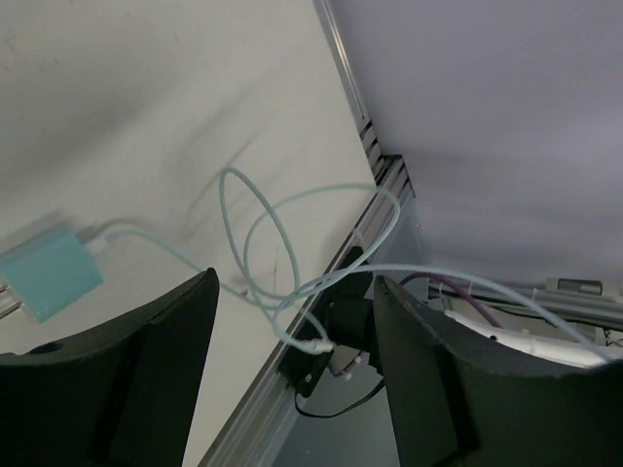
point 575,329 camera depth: 0.647 meters
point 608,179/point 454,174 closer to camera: point 608,179
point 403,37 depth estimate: 0.490 meters
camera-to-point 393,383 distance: 0.115 meters
